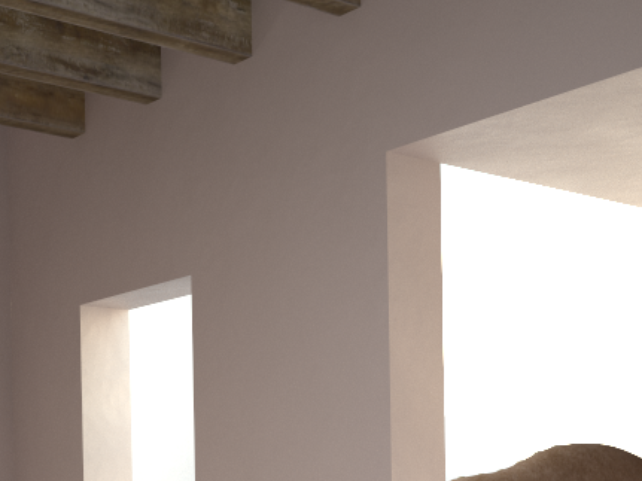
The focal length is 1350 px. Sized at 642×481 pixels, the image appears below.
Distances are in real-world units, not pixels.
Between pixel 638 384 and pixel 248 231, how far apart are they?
2994mm

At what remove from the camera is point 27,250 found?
589cm

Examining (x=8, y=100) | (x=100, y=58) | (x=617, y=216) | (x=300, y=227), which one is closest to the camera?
(x=300, y=227)

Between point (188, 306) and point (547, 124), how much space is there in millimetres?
5608

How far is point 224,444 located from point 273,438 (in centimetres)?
27

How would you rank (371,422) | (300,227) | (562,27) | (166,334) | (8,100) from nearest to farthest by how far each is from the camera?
(562,27) < (371,422) < (300,227) < (8,100) < (166,334)

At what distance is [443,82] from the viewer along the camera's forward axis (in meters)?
4.13

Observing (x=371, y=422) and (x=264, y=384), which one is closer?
(x=371, y=422)

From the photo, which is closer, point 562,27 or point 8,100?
point 562,27

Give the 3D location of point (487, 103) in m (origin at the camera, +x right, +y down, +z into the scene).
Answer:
(0.46, -0.37, 3.98)

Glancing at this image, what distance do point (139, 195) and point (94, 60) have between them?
53 cm

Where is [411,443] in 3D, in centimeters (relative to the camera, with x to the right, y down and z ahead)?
(28, 61, 414)

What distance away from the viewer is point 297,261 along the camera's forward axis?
4526mm

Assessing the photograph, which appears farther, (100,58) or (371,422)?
(100,58)

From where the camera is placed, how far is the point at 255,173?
4.74 meters

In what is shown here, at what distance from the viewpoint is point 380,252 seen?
4.23 m

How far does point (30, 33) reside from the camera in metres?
4.89

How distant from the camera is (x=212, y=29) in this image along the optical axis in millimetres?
4735

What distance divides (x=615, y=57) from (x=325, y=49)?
115cm

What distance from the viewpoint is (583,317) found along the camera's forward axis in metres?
7.28

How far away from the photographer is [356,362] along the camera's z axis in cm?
425

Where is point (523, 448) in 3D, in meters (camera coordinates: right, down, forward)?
(1.12, 1.13, 7.44)

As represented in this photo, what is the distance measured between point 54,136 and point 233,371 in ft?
5.28
